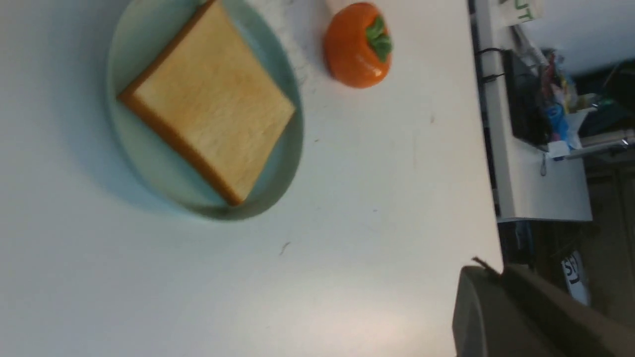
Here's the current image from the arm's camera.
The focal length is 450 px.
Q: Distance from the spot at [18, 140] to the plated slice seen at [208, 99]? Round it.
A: 12cm.
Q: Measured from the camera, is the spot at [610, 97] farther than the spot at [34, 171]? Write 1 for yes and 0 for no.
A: 1
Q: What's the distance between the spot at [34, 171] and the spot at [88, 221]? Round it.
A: 4cm.
